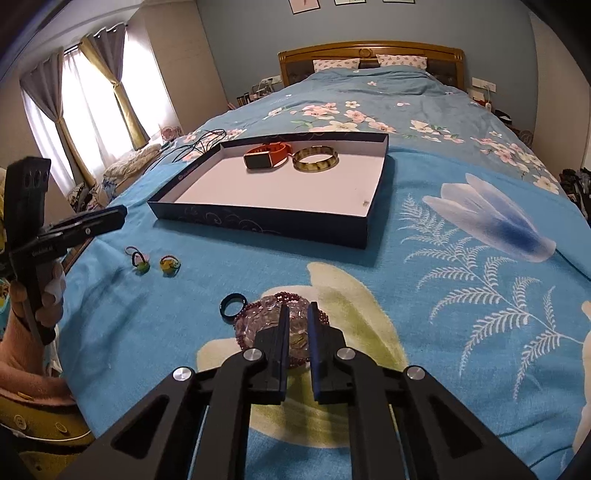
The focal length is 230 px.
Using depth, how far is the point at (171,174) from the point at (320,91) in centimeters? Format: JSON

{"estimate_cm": 94.9}

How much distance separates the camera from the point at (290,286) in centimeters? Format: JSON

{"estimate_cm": 16.5}

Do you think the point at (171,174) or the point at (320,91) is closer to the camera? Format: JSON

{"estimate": "point at (171,174)"}

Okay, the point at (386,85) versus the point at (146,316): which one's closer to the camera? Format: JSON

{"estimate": "point at (146,316)"}

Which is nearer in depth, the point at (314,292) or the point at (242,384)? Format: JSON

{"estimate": "point at (242,384)"}

